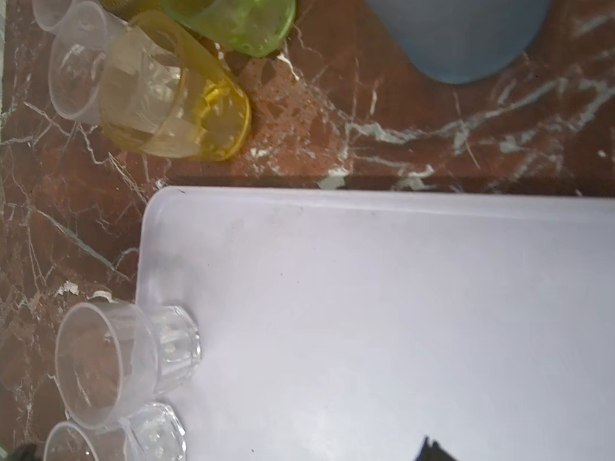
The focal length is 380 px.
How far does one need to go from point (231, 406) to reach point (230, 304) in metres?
0.076

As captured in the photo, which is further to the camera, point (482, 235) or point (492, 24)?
point (482, 235)

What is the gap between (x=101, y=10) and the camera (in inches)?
10.20

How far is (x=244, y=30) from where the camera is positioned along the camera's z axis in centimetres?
26.2

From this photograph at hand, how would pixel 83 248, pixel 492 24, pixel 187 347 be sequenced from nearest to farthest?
pixel 492 24, pixel 187 347, pixel 83 248

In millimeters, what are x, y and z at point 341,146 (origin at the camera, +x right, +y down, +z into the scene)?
(19, -53, 270)

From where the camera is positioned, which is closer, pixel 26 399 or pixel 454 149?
pixel 454 149

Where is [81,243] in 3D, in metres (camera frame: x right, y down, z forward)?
(-0.264, 0.014, 0.396)

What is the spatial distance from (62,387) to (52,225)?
0.254 m

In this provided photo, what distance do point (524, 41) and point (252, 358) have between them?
241 mm

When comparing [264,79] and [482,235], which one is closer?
[482,235]

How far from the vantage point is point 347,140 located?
268 millimetres

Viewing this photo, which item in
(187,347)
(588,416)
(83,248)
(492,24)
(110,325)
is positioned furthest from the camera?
(83,248)

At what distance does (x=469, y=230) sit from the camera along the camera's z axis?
23.2 cm

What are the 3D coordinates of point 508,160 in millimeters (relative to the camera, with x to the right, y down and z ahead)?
(101, -34, 231)

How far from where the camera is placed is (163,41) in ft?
0.766

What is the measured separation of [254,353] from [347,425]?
79 mm

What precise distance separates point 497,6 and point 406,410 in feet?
0.638

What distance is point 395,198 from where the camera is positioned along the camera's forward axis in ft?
0.793

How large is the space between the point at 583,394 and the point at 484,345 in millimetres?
42

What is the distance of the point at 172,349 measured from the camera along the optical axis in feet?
0.901

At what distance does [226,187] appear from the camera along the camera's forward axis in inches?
12.16

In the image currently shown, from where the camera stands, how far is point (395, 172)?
25.4 cm
